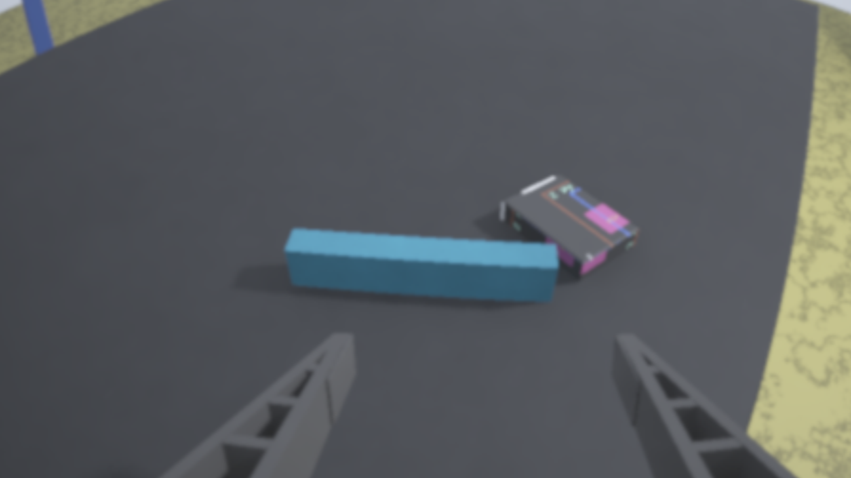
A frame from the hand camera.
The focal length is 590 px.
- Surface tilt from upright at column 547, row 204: 90°
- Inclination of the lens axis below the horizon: 42°
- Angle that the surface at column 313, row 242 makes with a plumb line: 89°
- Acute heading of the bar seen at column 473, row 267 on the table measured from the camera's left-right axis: 6°
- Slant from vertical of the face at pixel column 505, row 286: 0°
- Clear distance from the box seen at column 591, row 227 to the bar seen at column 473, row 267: 0.9 centimeters
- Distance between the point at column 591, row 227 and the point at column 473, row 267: 6.8 centimeters
